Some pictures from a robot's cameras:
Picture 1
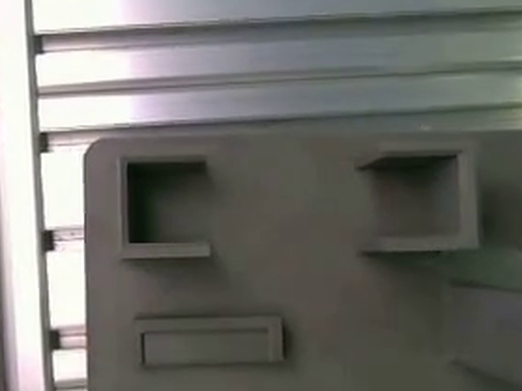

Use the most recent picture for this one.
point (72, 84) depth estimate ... 29.8 centimeters
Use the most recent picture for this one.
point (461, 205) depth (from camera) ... 26.7 centimeters
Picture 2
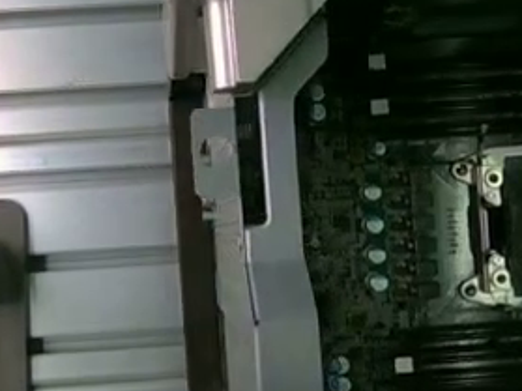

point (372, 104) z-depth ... 33.7 centimeters
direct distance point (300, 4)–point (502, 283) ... 20.5 centimeters
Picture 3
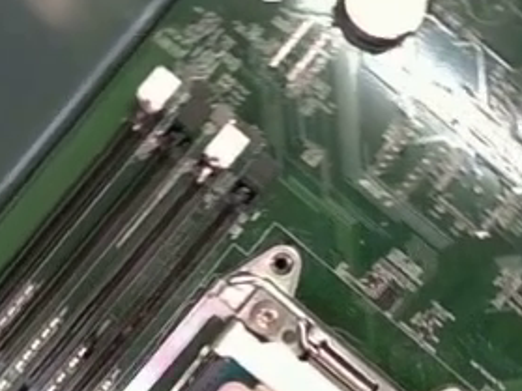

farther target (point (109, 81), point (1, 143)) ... point (109, 81)
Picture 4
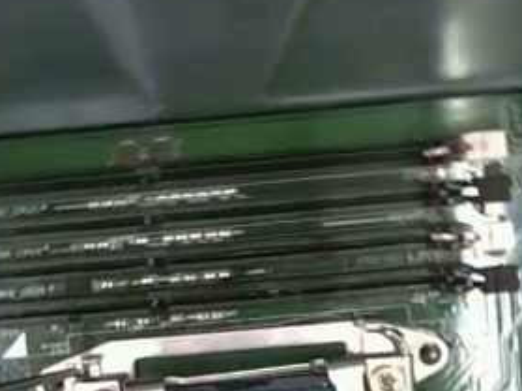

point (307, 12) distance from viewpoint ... 10.4 centimeters
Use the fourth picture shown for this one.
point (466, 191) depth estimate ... 18.1 centimeters
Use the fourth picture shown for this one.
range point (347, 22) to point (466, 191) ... 8.1 centimeters
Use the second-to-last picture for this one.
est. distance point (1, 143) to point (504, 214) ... 12.4 centimeters
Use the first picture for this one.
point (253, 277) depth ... 29.5 centimeters
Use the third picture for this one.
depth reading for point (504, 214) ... 19.4 centimeters
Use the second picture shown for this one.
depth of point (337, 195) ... 34.9 centimeters
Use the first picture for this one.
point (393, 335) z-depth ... 30.0 centimeters
